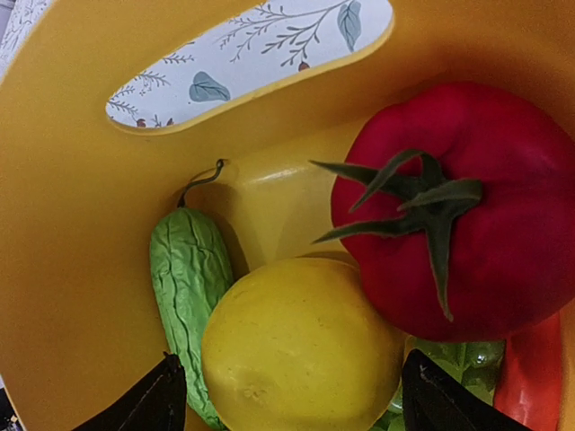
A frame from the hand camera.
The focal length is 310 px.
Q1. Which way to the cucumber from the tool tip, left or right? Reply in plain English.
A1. It's left for the cucumber.

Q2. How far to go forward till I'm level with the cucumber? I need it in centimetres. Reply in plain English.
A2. Close to 4.4 cm.

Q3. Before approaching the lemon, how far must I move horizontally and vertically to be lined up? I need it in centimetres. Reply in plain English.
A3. Go 0.2 cm right and 1.8 cm up.

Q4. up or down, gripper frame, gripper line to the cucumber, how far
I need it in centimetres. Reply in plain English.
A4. 1.2 cm up in the wrist view.

